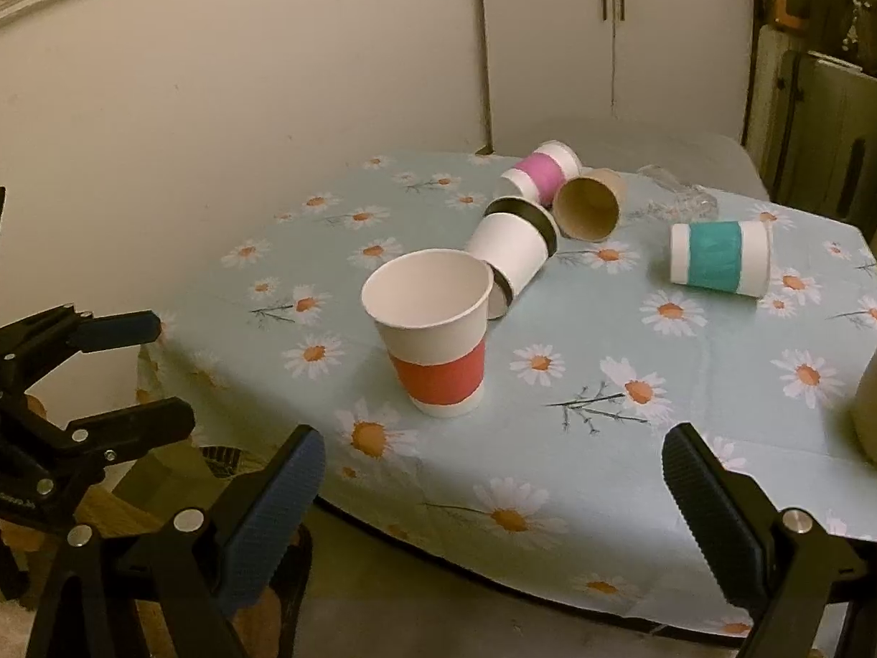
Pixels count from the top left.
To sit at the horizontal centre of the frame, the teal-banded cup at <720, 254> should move left.
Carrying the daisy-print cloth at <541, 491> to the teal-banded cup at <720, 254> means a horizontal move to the right in the frame.
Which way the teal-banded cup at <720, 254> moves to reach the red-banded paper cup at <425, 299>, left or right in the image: left.
